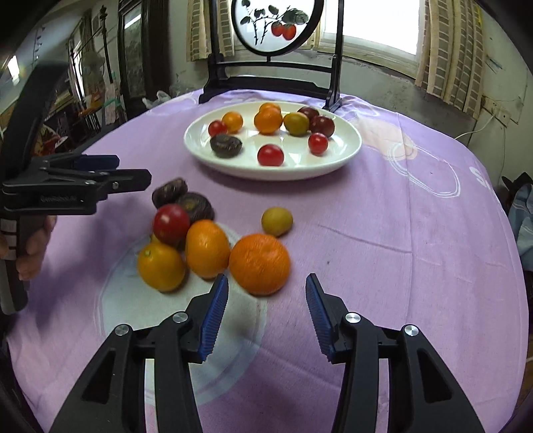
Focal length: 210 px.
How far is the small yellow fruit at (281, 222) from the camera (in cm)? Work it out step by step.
Real size ≈ 2.7 cm
Edges: (261, 218), (292, 225)
Size in the image = sqrt((292 - 261)^2 + (225 - 218)^2) = 32 px
Distance from the camera = focal length * real size / size in the image = 210 * 2.7 / 32 = 17.7 cm
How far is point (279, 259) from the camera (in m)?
0.14
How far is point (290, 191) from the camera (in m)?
0.22
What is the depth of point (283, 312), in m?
0.14
